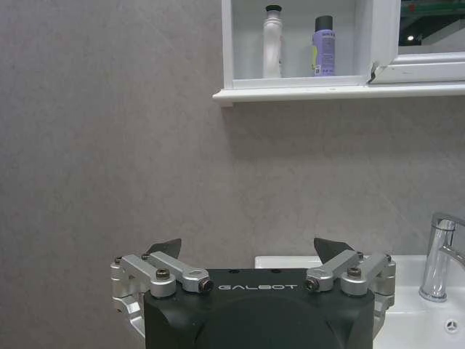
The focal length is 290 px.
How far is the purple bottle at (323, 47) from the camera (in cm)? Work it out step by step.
Actual span ~ 11.8 cm
Opposite edges: (323, 16), (323, 75)
Apparent span = 75 - 16 = 59 px
Depth = focal length * actual span / apparent span = 290 * 11.8 / 59 = 58.0 cm
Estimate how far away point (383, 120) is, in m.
0.647
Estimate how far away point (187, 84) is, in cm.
66.5
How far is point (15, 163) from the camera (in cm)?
72.1
